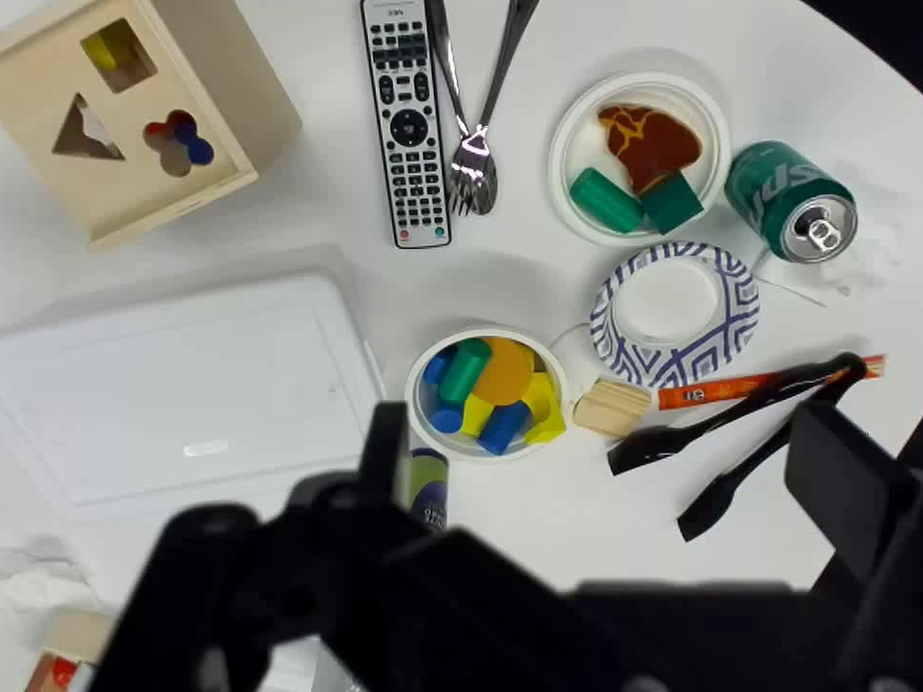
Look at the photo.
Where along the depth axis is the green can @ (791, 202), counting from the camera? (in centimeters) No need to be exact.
51 centimeters

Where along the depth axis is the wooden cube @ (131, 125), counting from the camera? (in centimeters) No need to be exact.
45 centimeters

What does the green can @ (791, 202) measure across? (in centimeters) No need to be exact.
7 centimeters

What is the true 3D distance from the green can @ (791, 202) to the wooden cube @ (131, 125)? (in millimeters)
455 millimeters

